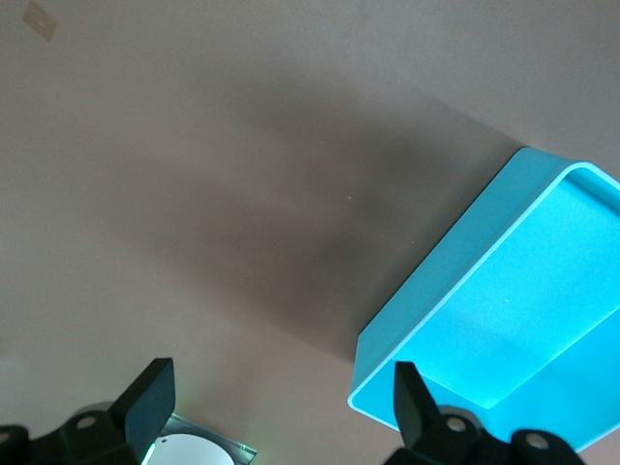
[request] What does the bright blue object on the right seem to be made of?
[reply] It seems to be made of plastic.
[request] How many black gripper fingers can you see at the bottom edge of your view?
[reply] Two
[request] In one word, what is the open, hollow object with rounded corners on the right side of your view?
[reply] Bin
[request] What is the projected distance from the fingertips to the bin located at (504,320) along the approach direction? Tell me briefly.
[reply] 27.9 cm in the pointing direction.
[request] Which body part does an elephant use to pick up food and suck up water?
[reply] Its trunk
